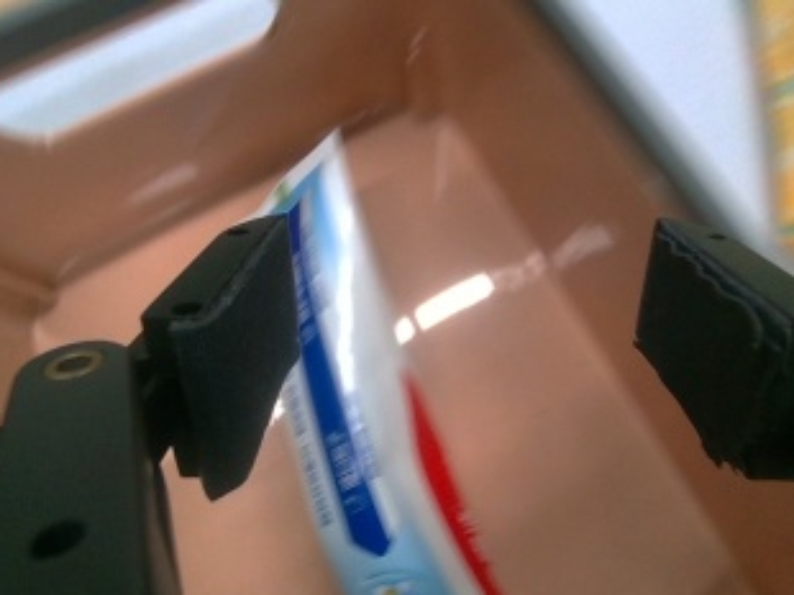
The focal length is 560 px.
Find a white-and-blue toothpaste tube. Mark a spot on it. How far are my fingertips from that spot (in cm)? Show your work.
Where the fingertips would meet: at (457, 284), depth ≈ 10.8 cm
White-and-blue toothpaste tube: at (398, 534), depth ≈ 13.6 cm
Ahead = object depth − fingertip depth = 13.6 − 10.8 = 2.8 cm
Right of the fingertips ≈ -1.3 cm
Down from the fingertips ≈ 6.0 cm
Distance = √(ahead² + right² + down²) = √(2.8² + (-1.3)² + 6.0²) = 6.7 cm
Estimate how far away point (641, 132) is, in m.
0.131
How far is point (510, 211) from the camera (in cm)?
20.1
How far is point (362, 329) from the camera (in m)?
0.152
